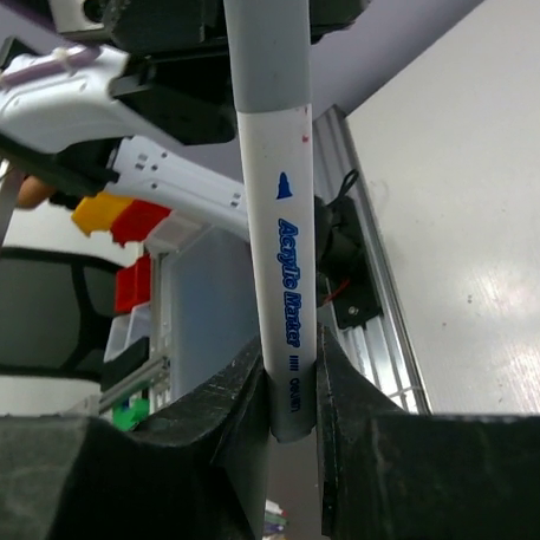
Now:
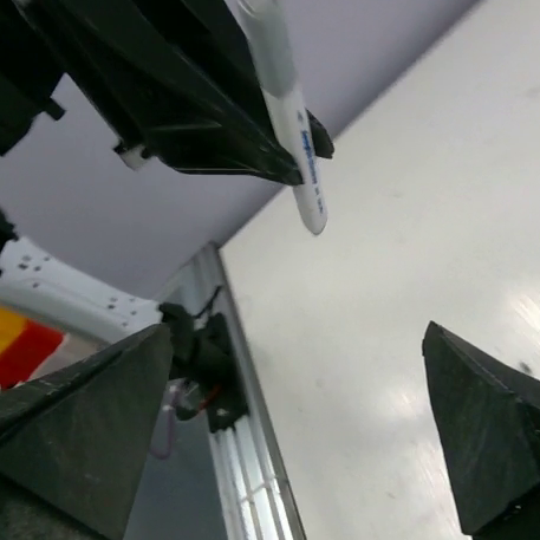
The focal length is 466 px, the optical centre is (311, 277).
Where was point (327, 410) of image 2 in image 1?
[478, 330]
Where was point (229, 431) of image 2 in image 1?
[360, 330]
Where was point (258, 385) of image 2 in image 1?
[392, 286]
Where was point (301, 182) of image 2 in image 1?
moved
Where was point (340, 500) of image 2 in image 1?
hidden
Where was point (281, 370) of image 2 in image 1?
[422, 274]
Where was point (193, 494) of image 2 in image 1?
hidden
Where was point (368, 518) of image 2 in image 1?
hidden
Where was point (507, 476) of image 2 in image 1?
on the gripper
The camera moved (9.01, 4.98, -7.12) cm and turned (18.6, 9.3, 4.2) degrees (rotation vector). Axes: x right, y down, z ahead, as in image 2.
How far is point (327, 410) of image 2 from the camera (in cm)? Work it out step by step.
In image 1: (478, 330)
Lens distortion: small
With the camera's turn undone = (478, 330) rotated by (-18.6, -9.3, -4.2) degrees = (416, 478)
Shift in x = 416 - 327 = 89 px
Pixels from centre = 416 - 311 = 105 px
Depth = (focal length · move right - pixels from centre · move ahead) / shift = (466 · 9.01 - 105 · (-7.12)) / 89 = (4198.66 - (-747.6)) / 89 = 4946.26 / 89 = 55.6 cm
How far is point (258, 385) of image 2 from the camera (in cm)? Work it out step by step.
In image 1: (392, 286)
Lens distortion: small
With the camera's turn undone = (392, 286) rotated by (-18.6, -9.3, -4.2) degrees = (324, 439)
Shift in x = 324 - 258 = 66 px
Pixels from centre = 324 - 311 = 13 px
Depth = (focal length · move right - pixels from centre · move ahead) / shift = (466 · 9.01 - 13 · (-7.12)) / 66 = (4198.66 - (-92.56)) / 66 = 4291.22 / 66 = 65.0 cm
